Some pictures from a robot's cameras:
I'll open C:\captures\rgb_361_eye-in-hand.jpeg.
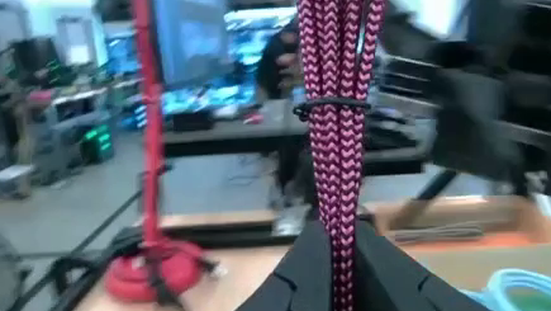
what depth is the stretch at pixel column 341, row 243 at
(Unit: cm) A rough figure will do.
9 cm.
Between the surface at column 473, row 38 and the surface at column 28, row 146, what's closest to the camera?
The surface at column 473, row 38.
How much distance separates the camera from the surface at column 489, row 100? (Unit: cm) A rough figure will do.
23 cm.
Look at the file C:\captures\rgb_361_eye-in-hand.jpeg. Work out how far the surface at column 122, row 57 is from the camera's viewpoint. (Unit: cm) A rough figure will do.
539 cm.
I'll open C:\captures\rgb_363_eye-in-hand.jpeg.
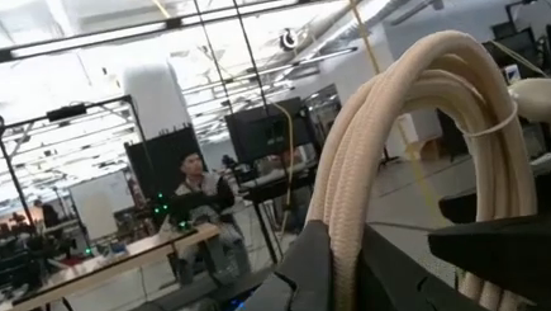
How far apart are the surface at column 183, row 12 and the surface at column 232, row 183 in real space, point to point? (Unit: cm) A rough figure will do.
200 cm.
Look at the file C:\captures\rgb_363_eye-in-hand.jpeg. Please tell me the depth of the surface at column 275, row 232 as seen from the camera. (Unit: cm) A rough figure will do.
318 cm.
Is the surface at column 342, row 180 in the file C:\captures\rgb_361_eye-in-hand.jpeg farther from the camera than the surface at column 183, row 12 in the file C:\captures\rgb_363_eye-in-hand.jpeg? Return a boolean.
False
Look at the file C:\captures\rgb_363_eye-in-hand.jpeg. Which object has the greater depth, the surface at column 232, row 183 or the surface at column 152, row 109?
The surface at column 152, row 109.
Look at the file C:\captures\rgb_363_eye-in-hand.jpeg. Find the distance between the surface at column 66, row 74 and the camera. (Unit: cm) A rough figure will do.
386 cm.
